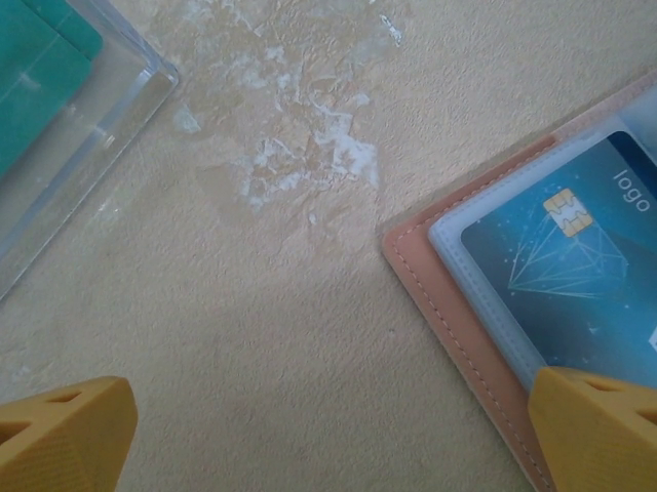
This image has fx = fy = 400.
Q: Along the gripper's pointing direction, would the blue card @ x=575, y=246 lie beyond a 40 millimeters advance? Return a boolean.
A: false
Q: Left or right: which way must the jaws travel to line up with the blue card @ x=575, y=246?
A: right
